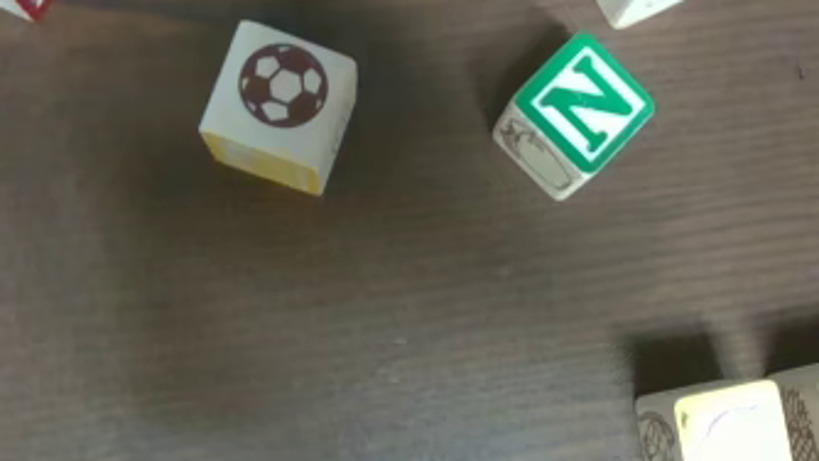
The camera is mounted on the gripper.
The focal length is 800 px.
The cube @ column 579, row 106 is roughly 3.9 cm across.
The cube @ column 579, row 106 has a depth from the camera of 20.7 cm.
